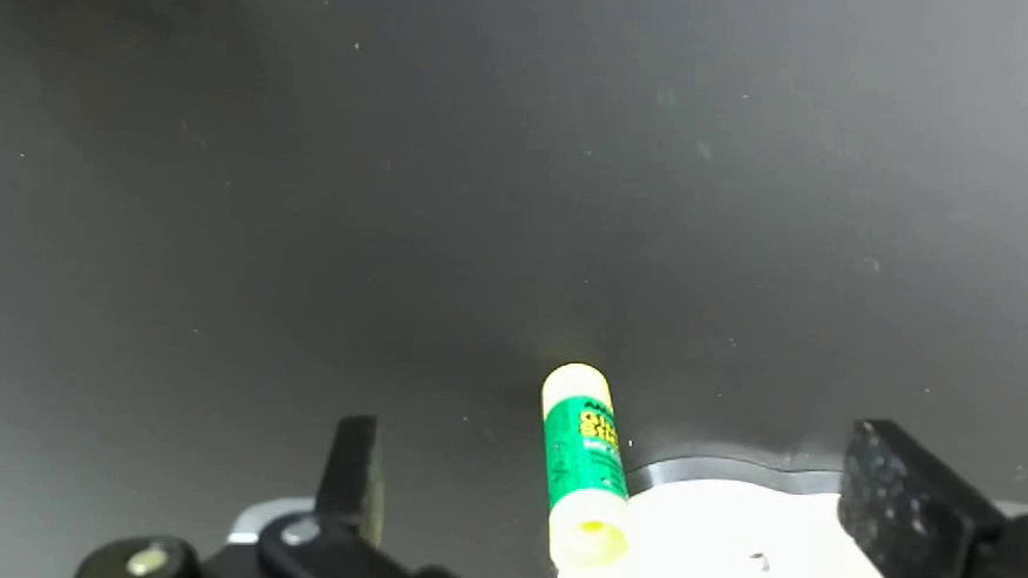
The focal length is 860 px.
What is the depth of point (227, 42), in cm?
34.3
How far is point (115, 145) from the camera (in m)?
0.37
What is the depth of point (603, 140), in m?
0.35
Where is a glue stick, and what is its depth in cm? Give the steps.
Location: (584, 467)
Edges: (548, 467), (620, 463)
Size in pixels = sqrt((620 - 548)^2 + (467 - 463)^2) = 72 px
Physical size: about 2.8 cm
Depth = focal length * physical size / size in pixels = 860 * 2.8 / 72 = 33.4 cm
